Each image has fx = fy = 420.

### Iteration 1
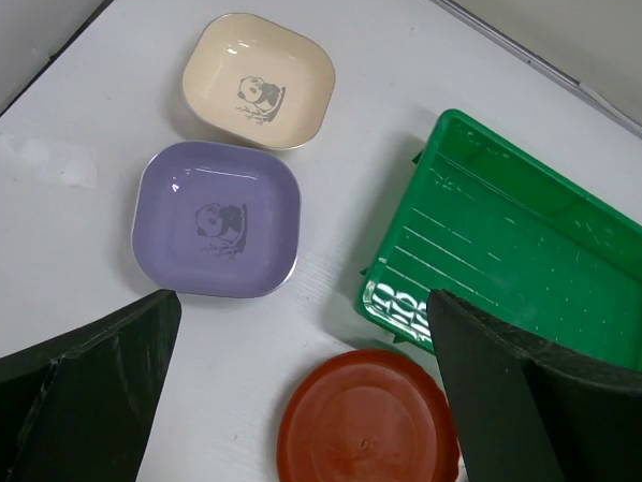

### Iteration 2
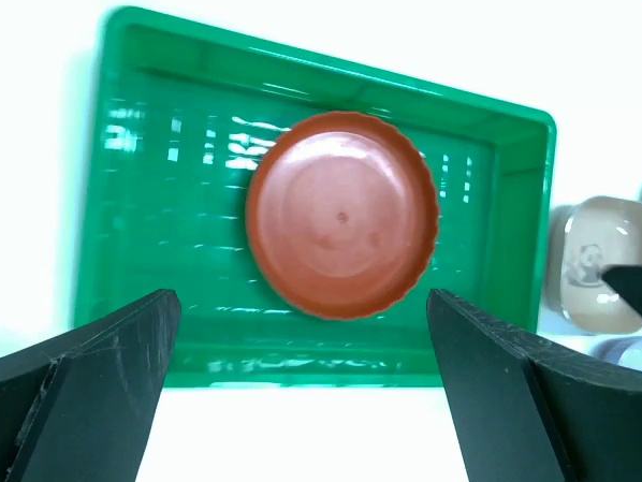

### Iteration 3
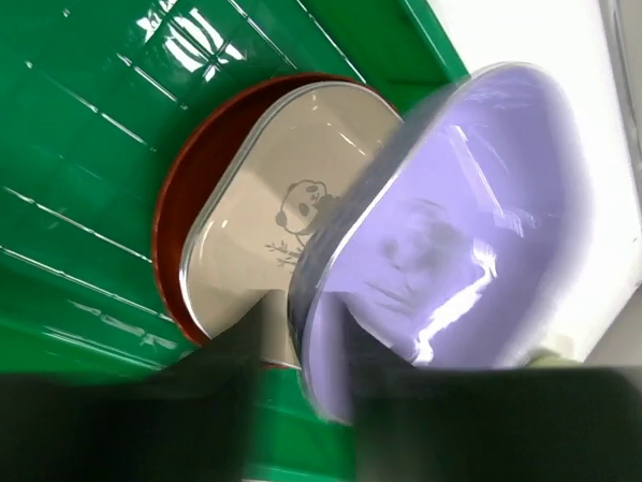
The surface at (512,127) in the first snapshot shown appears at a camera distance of 54.0 cm.
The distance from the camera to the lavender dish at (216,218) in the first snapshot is 40.3 cm.
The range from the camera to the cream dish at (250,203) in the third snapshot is 19.3 cm.
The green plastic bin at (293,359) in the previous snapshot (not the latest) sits 34.3 cm from the camera.
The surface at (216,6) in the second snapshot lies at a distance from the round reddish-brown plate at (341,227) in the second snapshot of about 21.0 cm.
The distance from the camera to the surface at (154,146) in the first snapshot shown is 41.0 cm.
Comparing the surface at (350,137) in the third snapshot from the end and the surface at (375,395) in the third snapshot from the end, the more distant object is the surface at (350,137) in the third snapshot from the end.
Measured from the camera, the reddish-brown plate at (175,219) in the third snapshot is 19.0 cm away.
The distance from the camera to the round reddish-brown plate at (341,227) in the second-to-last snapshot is 37.1 cm.
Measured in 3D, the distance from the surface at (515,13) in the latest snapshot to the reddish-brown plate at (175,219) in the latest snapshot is 27.4 cm.
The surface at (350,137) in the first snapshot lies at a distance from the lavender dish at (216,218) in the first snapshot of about 17.6 cm.
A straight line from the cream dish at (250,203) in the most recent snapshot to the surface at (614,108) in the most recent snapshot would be 40.0 cm long.
